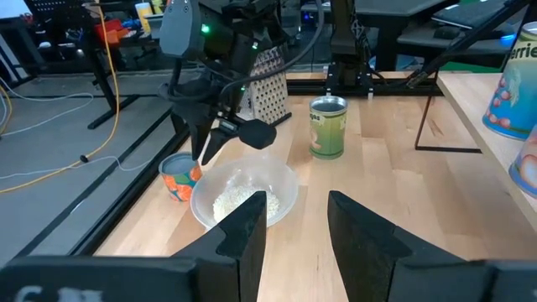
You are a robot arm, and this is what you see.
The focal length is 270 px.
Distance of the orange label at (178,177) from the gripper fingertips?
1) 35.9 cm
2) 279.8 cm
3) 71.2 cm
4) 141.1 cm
1

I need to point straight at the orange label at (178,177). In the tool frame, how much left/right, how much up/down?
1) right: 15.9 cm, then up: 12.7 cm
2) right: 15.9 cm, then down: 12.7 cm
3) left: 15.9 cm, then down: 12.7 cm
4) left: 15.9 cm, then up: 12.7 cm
3

